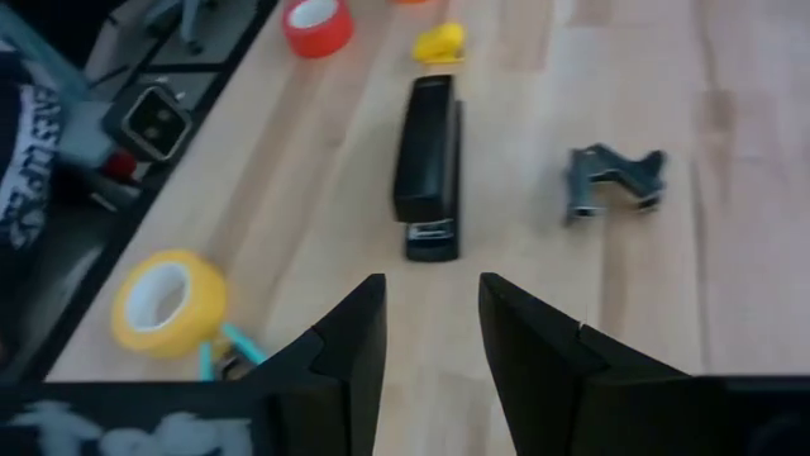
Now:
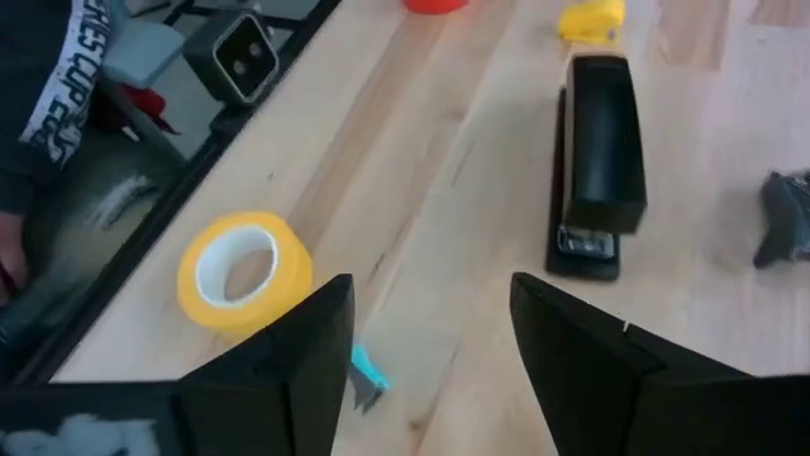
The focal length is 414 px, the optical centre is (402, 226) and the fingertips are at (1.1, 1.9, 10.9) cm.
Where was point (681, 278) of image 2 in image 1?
[510, 246]
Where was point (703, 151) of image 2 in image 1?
[529, 139]
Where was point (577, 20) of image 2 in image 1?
[426, 47]
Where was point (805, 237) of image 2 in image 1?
[585, 197]
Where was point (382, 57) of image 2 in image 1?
[278, 102]
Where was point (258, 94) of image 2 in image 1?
[174, 151]
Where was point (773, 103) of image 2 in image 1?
[582, 92]
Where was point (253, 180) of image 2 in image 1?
[175, 224]
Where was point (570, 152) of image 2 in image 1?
[399, 163]
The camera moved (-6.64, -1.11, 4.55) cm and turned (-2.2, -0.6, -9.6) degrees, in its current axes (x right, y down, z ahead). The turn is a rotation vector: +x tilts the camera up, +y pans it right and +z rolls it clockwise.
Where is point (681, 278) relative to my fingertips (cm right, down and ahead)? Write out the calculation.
Same point in image 1: (510, 246)
Lens distortion: small
Without the rotation = (510, 246) rotated by (2.2, 0.6, 9.6) degrees = (511, 248)
Shift in x = 511 − 681 = -170 px
Pixels from centre = 511 − 402 = 109 px
Depth = (focal length × move right − pixels from centre × move ahead) / shift = (414 × (-6.64) − 109 × 4.55) / (-170) = (-2748.96 − 495.95) / (-170) = -3244.91 / (-170) = 19.1 cm
Right of the camera = (x − centre x) × depth / focal length = (681 − 402) × 19.1 / 414 = 12.9 cm
Down from the camera = (y − centre y) × depth / focal length = (278 − 226) × 19.1 / 414 = 2.4 cm
From the fingertips = (right, down, depth) − fingertips = (12.9, 2.4, 19.1) − (1.1, 1.9, 10.9) = (11.8, 0.5, 8.2) cm
Between the fingers? no
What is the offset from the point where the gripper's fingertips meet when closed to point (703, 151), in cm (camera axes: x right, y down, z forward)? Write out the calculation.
Same point in image 1: (529, 139)
Lens distortion: small
Without the rotation = (529, 139) rotated by (2.2, 0.6, 9.6) degrees = (549, 145)
Shift in x = 549 − 703 = -154 px
Pixels from centre = 549 − 402 = 147 px
Depth = (focal length × move right − pixels from centre × move ahead) / shift = (414 × (-6.64) − 147 × 4.55) / (-154) = (-2748.96 − 668.85) / (-154) = -3417.81 / (-154) = 22.2 cm
Right of the camera ≈ 16.3 cm
Down from the camera ≈ -4.1 cm
From the fingertips = (right, down, depth) − fingertips = (16.3, -4.1, 22.2) − (1.1, 1.9, 10.9) = (15.2, -6.0, 11.3) cm
Between the fingers? no
